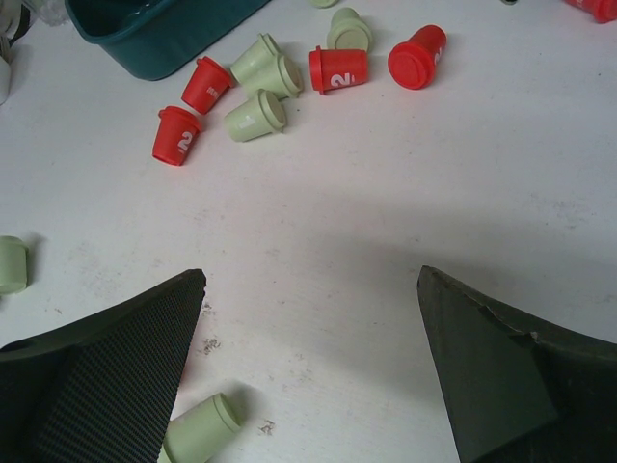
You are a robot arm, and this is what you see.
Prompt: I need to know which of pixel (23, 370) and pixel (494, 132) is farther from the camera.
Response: Pixel (494, 132)

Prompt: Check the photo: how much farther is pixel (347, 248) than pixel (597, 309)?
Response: 2.2 inches

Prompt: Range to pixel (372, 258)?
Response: 9.6 inches

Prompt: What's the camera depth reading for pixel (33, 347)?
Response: 3.0 inches

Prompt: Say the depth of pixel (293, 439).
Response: 8.5 inches

